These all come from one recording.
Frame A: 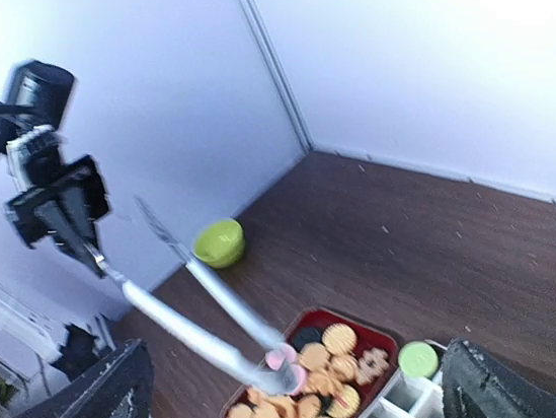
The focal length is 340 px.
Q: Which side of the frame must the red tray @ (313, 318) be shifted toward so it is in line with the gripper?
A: left
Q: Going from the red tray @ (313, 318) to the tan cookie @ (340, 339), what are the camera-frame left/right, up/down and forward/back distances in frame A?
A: right: 1.4 inches, down: 0.5 inches, back: 2.0 inches
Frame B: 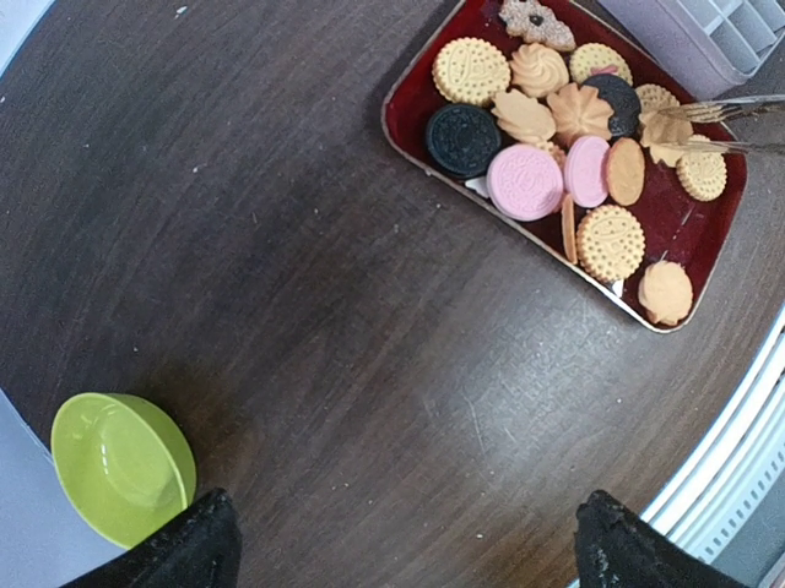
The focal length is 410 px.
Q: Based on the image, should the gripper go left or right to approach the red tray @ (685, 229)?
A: right
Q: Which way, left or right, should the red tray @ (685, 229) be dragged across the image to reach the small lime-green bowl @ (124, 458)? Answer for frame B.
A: left
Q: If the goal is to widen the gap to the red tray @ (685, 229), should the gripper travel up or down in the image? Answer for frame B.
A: down
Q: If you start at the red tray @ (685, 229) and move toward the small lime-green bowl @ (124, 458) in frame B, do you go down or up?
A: down
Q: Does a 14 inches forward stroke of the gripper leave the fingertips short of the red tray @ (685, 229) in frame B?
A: no
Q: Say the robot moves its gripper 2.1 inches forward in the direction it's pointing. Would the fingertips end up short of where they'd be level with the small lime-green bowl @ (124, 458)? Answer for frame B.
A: yes
